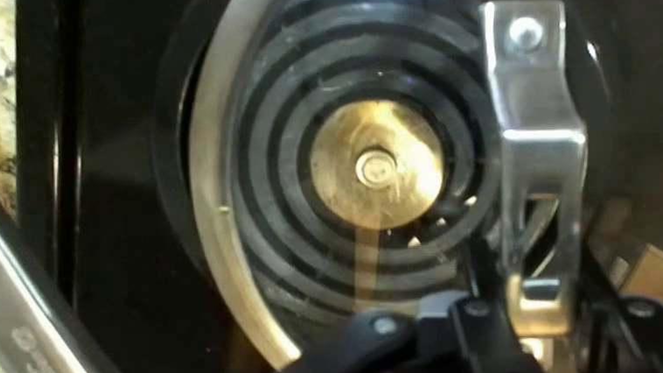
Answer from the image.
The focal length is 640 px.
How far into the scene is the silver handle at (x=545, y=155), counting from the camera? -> Approximately 0.133 m
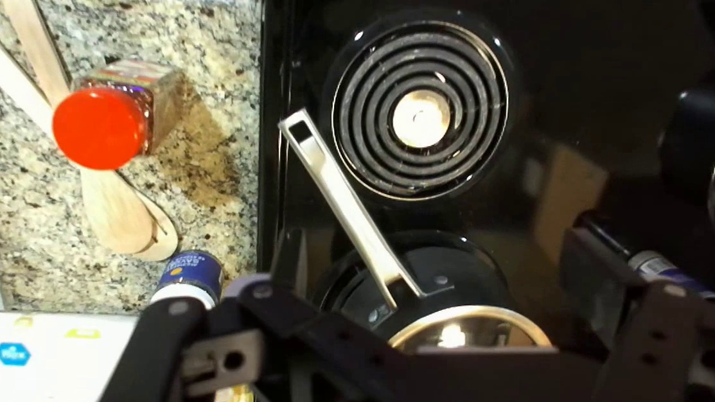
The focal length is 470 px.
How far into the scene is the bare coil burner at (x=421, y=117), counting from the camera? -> Approximately 0.432 m
